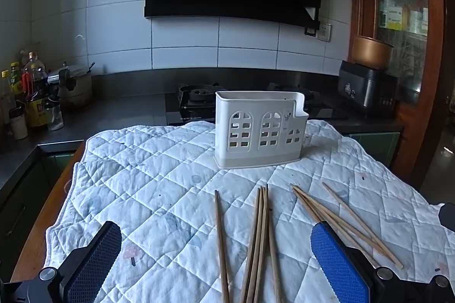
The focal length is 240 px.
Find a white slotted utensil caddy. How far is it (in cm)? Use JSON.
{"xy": [259, 125], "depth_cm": 44.3}
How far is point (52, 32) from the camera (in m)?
0.851
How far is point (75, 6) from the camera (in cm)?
82.6
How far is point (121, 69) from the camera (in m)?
1.046
